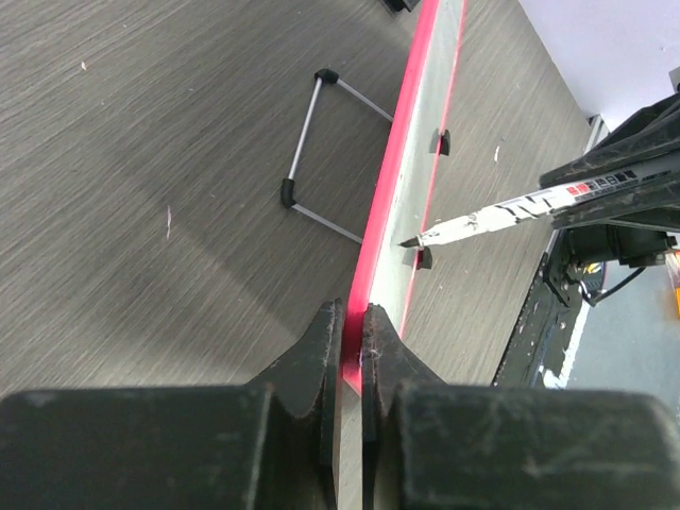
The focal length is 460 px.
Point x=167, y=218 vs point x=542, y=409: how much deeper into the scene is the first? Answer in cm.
31.3 cm.
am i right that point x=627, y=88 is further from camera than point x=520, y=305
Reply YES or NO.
YES.
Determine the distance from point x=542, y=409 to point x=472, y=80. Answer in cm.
64.9 cm.
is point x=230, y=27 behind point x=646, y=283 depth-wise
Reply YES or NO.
NO.
